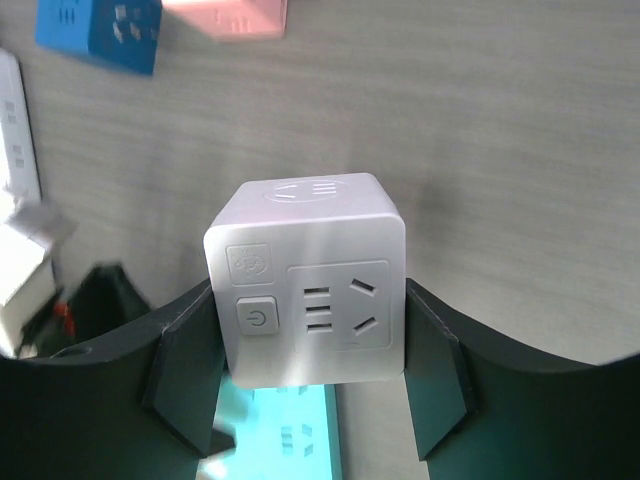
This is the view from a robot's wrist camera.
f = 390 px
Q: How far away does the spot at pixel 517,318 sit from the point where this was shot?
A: around 9.1 inches
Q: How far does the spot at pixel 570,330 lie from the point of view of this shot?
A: around 8.8 inches
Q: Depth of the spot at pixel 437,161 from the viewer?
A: around 9.6 inches
